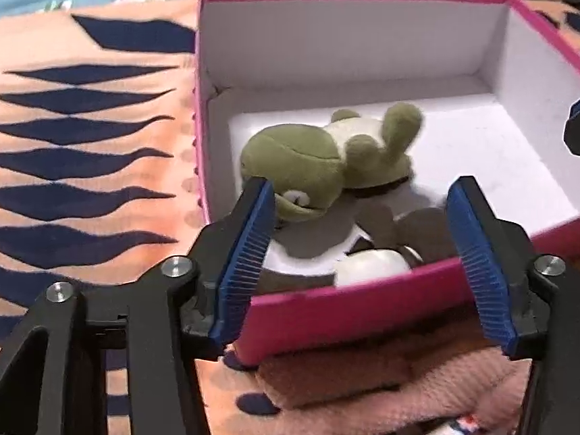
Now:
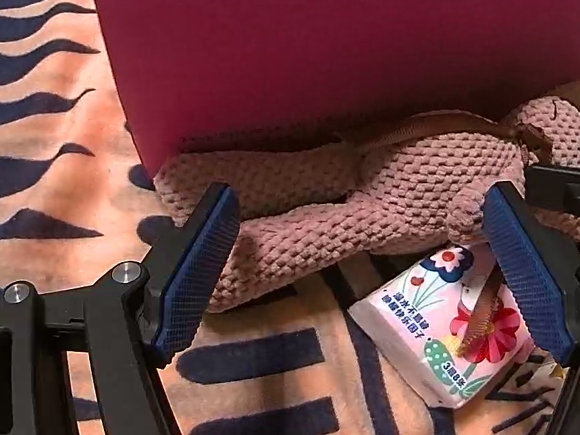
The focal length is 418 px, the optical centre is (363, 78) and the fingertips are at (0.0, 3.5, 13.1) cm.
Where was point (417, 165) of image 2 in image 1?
[453, 372]
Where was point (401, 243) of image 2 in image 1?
[438, 415]
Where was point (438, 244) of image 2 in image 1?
[463, 412]
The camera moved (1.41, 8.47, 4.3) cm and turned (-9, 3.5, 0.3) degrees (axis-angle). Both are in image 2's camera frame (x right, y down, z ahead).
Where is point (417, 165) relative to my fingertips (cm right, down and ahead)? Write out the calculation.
Same point in image 1: (453, 372)
Lens distortion: too large to triangulate
Depth by eye ≈ 14.4 cm
Right of the camera = (x - centre x) × depth / focal length = (417 - 363) × 14.4 / 418 = 1.9 cm
Down from the camera = (y - centre y) × depth / focal length = (165 - 78) × 14.4 / 418 = 3.0 cm
Offset = (right, down, depth) - fingertips = (1.9, 3.0, 14.4) - (0.0, 3.5, 13.1) = (1.9, -0.5, 1.3) cm
Between the fingers? maybe
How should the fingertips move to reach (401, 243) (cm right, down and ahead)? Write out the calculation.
Same point in image 1: (438, 415)
Lens distortion: too large to triangulate
Depth by eye ≈ 14.2 cm
Right of the camera ≈ 1.4 cm
Down from the camera ≈ 5.9 cm
Offset = (right, down, depth) - fingertips = (1.4, 5.9, 14.2) - (0.0, 3.5, 13.1) = (1.4, 2.4, 1.1) cm
Between the fingers? no
